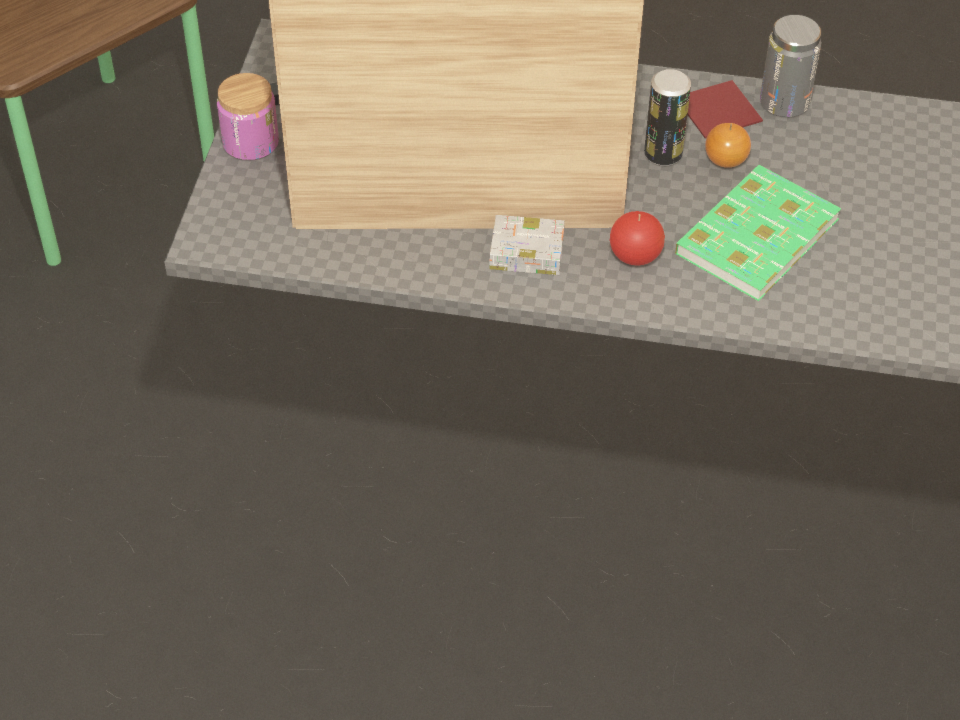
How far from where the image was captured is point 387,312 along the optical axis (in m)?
3.48

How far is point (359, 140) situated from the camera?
7.541ft

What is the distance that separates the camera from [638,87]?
8.547 ft

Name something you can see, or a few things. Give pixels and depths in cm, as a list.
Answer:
- box [527, 244]: 236.3 cm
- jar [790, 66]: 248.9 cm

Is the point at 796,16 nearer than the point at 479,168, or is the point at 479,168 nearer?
the point at 479,168

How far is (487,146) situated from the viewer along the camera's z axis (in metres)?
2.31

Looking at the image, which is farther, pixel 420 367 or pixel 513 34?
pixel 420 367

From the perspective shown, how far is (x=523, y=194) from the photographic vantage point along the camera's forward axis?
7.791 ft

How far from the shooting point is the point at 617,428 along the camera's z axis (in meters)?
3.30

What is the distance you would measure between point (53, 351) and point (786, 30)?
1.59 meters

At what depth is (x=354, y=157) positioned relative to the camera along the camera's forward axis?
2321mm

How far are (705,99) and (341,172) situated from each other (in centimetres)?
56.9

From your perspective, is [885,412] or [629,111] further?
[885,412]

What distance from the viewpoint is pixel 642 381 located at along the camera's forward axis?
3370 millimetres

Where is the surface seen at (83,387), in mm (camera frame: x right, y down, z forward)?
(-731, 51, 3354)

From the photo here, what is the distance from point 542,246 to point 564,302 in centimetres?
8.2

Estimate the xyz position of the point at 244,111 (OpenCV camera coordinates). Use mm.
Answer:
(-315, -332, 2433)

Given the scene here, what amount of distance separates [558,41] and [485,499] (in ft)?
3.92
